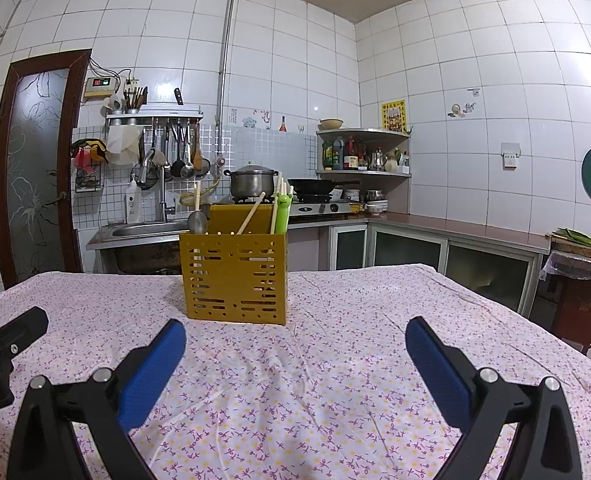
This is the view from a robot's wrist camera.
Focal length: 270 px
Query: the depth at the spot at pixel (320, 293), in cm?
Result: 47.9 centimetres
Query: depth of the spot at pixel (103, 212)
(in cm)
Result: 126.2 centimetres
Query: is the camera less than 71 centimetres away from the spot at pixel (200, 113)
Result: No
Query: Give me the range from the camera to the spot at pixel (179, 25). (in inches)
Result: 49.0 inches
